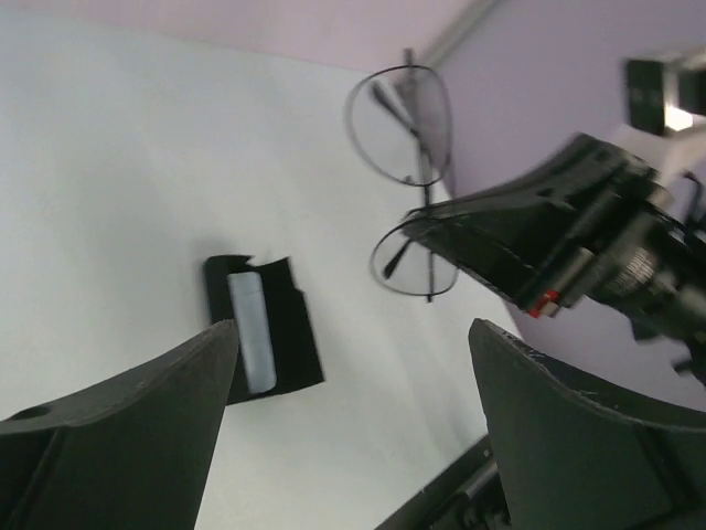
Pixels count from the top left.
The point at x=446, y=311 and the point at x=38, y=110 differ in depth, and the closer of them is the point at x=38, y=110.
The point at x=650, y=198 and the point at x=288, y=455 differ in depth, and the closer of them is the point at x=650, y=198.
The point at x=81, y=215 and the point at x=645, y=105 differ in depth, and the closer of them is the point at x=645, y=105.
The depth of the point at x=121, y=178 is 47.9 cm.
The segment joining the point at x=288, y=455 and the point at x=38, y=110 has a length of 45.5 cm.
